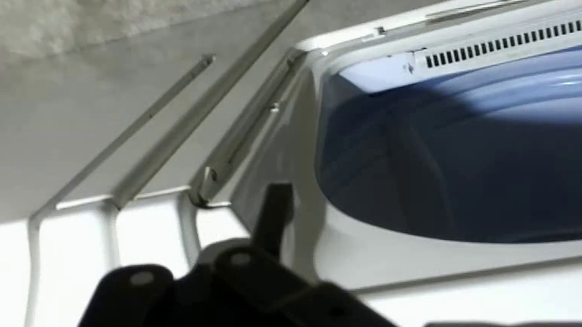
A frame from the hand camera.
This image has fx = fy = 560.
Input: Along the viewing direction, how far away is point <36, 30>? Answer in a sentence.
Output: The photo places point <36, 30> at a depth of 52.3 inches.
Input: depth of point <4, 110>
Answer in a sentence.
Output: Point <4, 110> lies at roughly 36.4 inches from the camera.
Input: Does point <555, 299> appear closer to the camera than point <161, 62> in this picture? Reply YES or NO.
Output: YES
